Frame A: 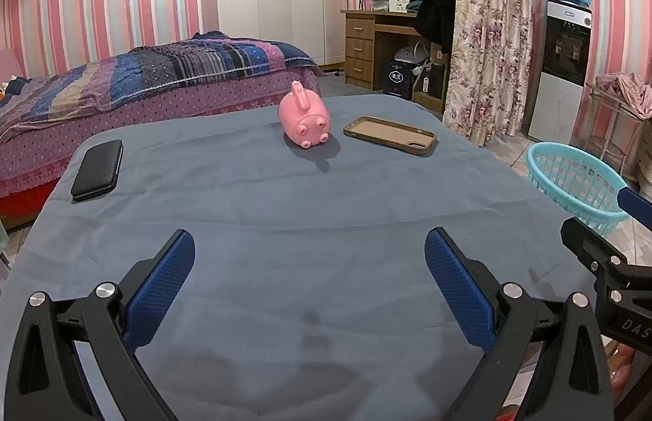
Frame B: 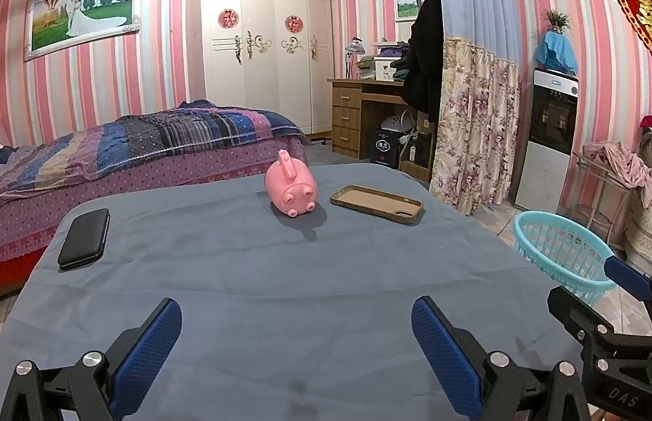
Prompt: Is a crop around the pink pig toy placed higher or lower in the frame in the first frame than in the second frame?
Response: higher

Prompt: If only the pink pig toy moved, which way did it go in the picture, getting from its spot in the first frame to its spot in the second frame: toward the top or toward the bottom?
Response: toward the bottom

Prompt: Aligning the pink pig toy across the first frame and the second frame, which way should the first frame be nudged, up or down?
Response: down

